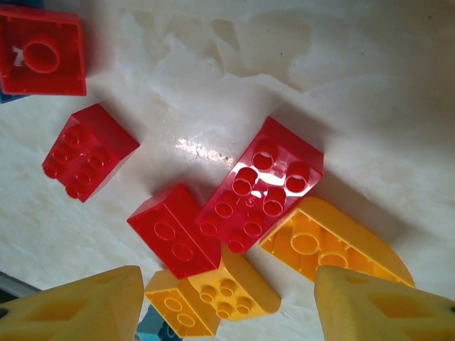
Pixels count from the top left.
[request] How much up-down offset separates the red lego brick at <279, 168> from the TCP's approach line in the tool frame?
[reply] up: 24 mm
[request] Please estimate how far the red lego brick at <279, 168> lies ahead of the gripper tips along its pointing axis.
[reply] 36 mm
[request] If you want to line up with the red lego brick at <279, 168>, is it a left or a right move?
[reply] right
